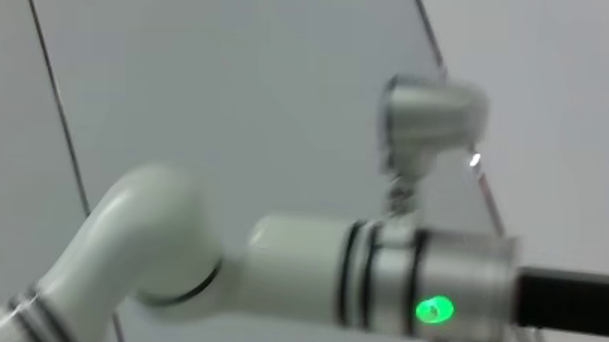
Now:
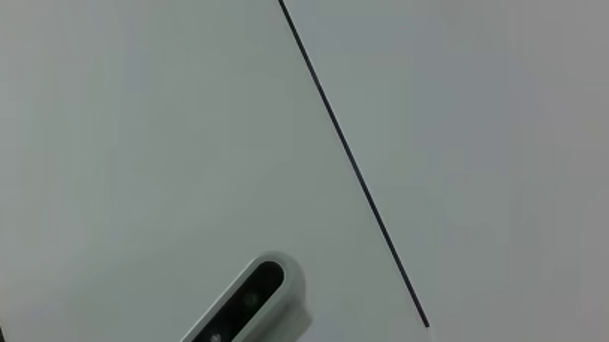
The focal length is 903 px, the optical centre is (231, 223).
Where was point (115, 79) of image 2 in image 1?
out of view
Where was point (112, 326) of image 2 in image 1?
out of view
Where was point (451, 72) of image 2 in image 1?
[162, 66]
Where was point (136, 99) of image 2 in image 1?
out of view
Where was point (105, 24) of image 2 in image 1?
out of view
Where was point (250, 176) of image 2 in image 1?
out of view
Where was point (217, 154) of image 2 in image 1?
out of view
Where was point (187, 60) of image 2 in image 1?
out of view
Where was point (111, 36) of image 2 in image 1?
out of view
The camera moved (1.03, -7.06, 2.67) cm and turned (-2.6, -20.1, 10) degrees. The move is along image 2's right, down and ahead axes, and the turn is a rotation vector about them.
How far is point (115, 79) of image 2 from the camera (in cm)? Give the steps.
Match in image 1: out of view, so can't triangulate
Depth by eye ≈ 93.0 cm
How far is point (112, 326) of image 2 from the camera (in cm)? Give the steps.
Match in image 1: out of view, so can't triangulate
Depth by eye ≈ 88.1 cm
